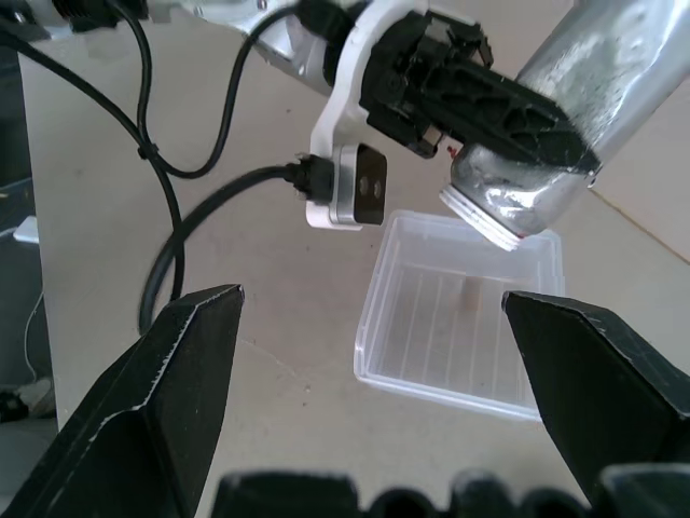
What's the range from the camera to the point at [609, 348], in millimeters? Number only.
68
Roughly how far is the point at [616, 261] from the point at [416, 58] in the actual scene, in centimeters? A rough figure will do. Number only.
21
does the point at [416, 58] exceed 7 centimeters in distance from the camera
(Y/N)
Y
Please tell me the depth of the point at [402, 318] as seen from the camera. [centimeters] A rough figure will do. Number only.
27
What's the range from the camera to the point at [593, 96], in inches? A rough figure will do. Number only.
6
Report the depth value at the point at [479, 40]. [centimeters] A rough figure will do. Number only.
18
